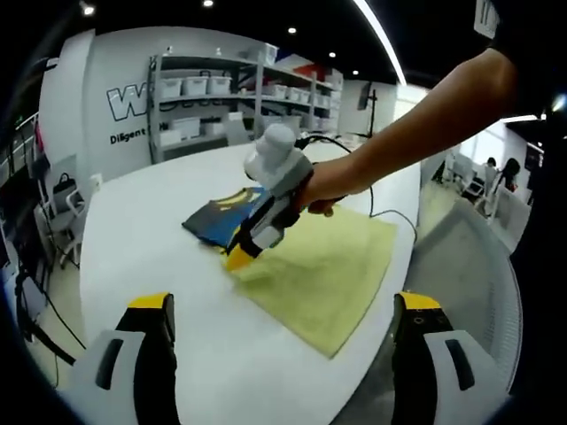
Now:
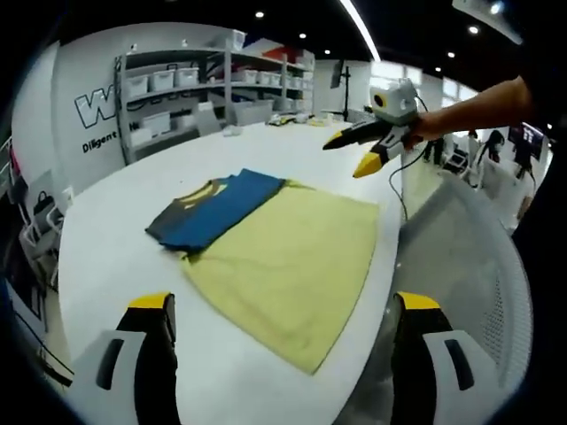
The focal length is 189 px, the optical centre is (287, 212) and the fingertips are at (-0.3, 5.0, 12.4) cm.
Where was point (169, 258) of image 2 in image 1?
[208, 252]
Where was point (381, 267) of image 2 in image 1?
[393, 281]
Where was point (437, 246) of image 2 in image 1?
[443, 264]
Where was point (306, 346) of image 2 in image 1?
[325, 335]
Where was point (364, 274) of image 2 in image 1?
[377, 285]
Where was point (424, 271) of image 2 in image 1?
[431, 287]
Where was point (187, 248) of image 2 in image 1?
[224, 245]
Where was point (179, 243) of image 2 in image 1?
[216, 240]
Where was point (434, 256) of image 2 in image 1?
[440, 272]
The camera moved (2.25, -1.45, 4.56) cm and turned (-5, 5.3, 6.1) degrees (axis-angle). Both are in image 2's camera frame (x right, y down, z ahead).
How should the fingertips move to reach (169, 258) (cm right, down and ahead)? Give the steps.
Match in image 1: (208, 252)
Lens distortion: too large to triangulate
Estimated depth ≈ 26.6 cm
Right of the camera ≈ -19.8 cm
Down from the camera ≈ 7.9 cm
Offset = (right, down, depth) − fingertips = (-19.8, 7.9, 26.6) − (-0.3, 5.0, 12.4) = (-19.5, 2.9, 14.2) cm
Between the fingers? no
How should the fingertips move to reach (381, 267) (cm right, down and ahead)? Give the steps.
Match in image 1: (393, 281)
Lens distortion: too large to triangulate
Estimated depth ≈ 26.3 cm
Right of the camera ≈ 15.0 cm
Down from the camera ≈ 8.8 cm
Offset = (right, down, depth) − fingertips = (15.0, 8.8, 26.3) − (-0.3, 5.0, 12.4) = (15.3, 3.8, 13.9) cm
Between the fingers? no
